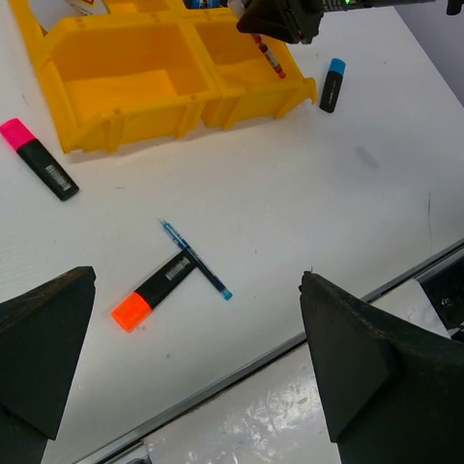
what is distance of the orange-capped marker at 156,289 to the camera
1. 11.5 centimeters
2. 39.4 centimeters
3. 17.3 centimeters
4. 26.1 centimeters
2
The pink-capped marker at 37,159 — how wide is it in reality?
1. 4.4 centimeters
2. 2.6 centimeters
2
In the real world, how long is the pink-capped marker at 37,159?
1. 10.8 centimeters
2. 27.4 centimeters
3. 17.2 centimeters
1
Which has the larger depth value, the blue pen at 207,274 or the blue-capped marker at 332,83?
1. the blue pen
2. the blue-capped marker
2
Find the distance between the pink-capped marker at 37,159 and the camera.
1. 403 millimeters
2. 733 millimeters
1
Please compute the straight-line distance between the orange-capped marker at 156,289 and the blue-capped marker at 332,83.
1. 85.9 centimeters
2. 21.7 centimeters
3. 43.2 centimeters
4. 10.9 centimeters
3
